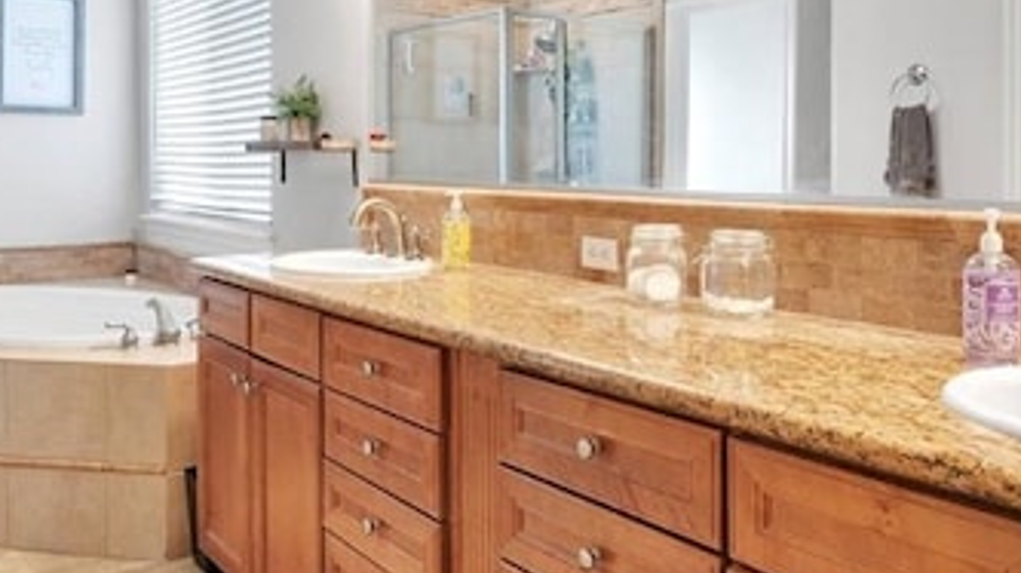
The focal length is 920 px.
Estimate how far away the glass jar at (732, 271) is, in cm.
163.2
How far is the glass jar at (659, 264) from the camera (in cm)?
176.1
